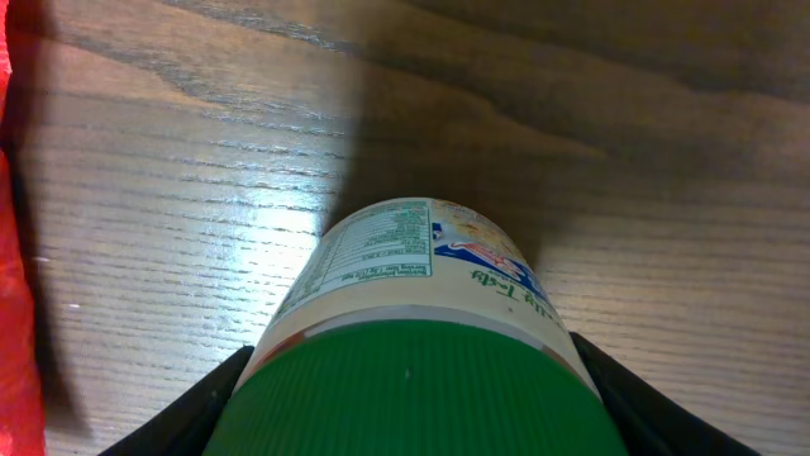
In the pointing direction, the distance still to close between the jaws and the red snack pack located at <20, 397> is 22 millimetres.
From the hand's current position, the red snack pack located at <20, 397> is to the left.
